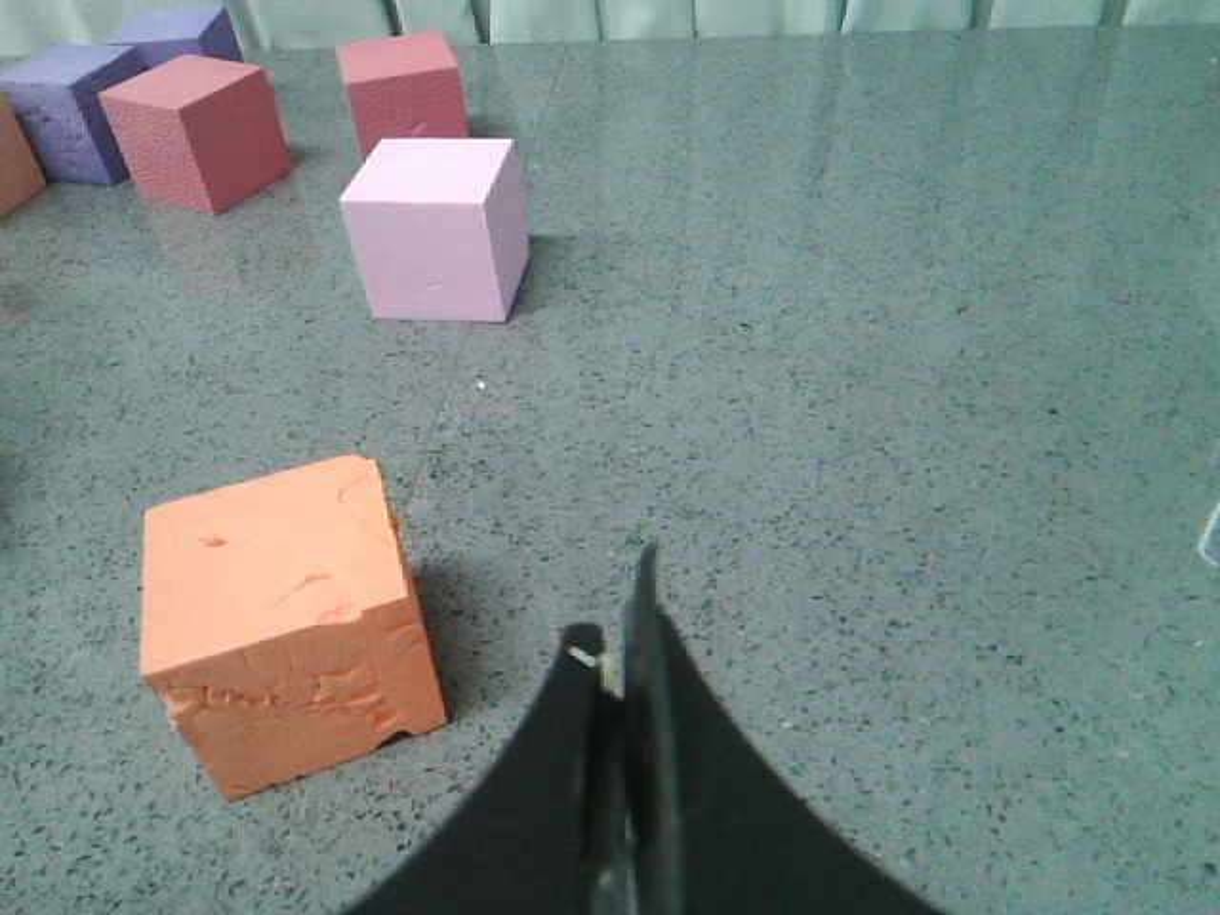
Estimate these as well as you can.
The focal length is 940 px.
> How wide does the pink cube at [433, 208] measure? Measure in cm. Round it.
8 cm.
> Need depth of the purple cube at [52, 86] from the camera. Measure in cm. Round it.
51 cm.
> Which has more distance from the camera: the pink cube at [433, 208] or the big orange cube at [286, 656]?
The pink cube.
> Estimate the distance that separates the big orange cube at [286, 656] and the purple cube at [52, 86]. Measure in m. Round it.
0.43 m.
